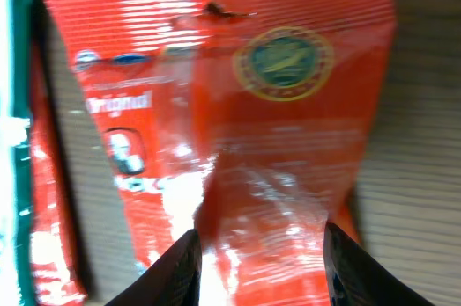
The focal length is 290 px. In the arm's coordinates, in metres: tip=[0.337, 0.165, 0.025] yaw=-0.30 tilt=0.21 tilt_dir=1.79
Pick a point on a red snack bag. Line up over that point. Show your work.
Red snack bag: at (59, 289)
Where the gripper would land: (264, 204)
Gap right in the picture ~ -0.100 m
Gap up in the picture ~ -0.047 m
Picture right, in the arm's axes = (cos(yaw), sin(yaw)) = (cos(-0.30), sin(-0.30)) = (0.955, -0.296)
Picture up, in the arm's axes = (-sin(yaw), cos(yaw)) = (0.296, 0.955)
Move = gap right * picture right + gap up * picture up = -0.100 * (0.955, -0.296) + (-0.047) * (0.296, 0.955) = (-0.109, -0.015) m
New position = tip + move = (0.337, 0.165) + (-0.109, -0.015) = (0.228, 0.150) m
Distance to move = sqrt((-0.109)**2 + (-0.015)**2) = 0.110 m
Lined up already (within 0.02 m)? 0.110 >= 0.02, so no
